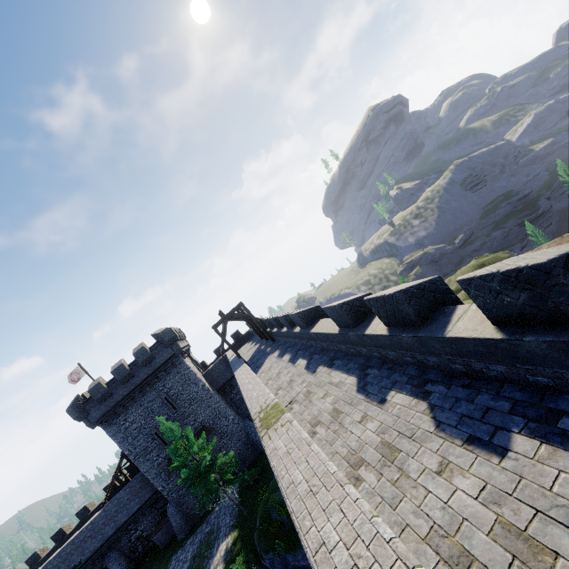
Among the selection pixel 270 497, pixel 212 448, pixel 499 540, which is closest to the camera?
pixel 499 540

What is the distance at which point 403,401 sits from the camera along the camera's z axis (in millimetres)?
6348

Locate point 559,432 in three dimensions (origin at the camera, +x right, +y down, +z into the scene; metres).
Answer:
(3.60, 1.93, 3.72)

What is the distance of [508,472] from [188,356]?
1466 inches

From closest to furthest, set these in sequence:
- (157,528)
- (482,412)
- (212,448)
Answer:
1. (482,412)
2. (212,448)
3. (157,528)

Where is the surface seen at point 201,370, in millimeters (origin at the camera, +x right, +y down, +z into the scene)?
(-10071, 10394, 34469)

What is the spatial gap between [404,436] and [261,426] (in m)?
4.09

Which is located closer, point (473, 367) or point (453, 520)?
point (453, 520)

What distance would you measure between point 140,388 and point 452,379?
31032mm

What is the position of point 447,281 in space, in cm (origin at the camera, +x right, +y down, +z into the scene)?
(3448, -66, 6012)

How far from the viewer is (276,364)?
17219 millimetres

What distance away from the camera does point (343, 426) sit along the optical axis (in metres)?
7.19

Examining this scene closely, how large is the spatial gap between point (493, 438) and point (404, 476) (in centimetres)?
155

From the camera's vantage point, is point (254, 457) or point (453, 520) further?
point (254, 457)

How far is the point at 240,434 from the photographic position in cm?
3120

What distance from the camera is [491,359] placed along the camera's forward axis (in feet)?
15.5

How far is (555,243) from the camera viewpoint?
1699 inches

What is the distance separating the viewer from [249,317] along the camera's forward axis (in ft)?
75.2

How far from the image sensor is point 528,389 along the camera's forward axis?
4.48 metres

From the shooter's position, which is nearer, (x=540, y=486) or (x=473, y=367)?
(x=540, y=486)

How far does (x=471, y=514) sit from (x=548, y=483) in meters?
0.98

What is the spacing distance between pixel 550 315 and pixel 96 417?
35088mm

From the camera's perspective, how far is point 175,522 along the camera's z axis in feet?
92.2
